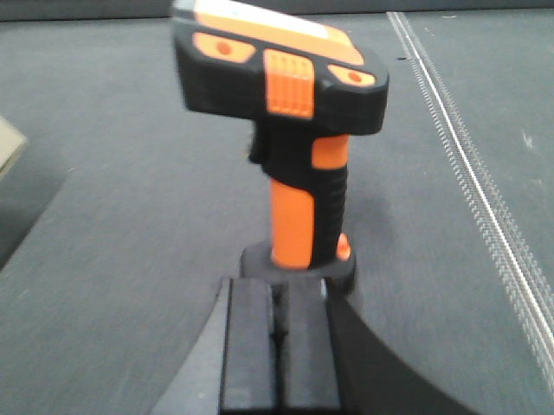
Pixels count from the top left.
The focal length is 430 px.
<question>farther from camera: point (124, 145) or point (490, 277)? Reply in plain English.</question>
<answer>Point (124, 145), by depth.</answer>
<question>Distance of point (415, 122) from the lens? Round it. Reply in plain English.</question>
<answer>Roughly 46 centimeters.</answer>
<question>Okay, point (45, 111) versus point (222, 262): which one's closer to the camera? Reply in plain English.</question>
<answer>It's point (222, 262).</answer>
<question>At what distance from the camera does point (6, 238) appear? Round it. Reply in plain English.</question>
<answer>Roughly 35 centimeters from the viewpoint.</answer>
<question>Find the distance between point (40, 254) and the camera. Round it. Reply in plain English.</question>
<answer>Roughly 33 centimeters from the viewpoint.</answer>
